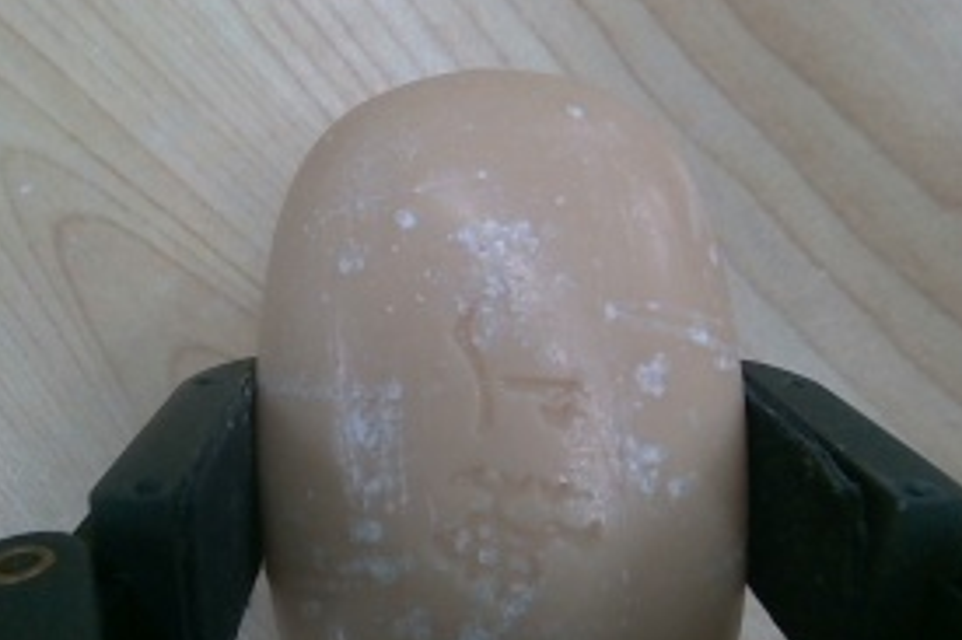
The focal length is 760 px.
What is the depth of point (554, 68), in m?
0.131
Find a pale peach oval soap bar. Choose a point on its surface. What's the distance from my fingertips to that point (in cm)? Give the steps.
Where the fingertips would meet: at (492, 418), depth ~ 11.2 cm
Pale peach oval soap bar: at (501, 389), depth ~ 6.9 cm
Forward = object depth - fingertip depth = 6.9 - 11.2 = -4.3 cm
Right of the fingertips ~ -0.3 cm
Down from the fingertips ~ -0.5 cm
Total distance = sqrt(forward**2 + right**2 + down**2) = sqrt((-4.3)**2 + (-0.3)**2 + (-0.5)**2) = 4.3 cm
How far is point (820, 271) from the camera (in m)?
0.130
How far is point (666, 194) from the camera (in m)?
0.076
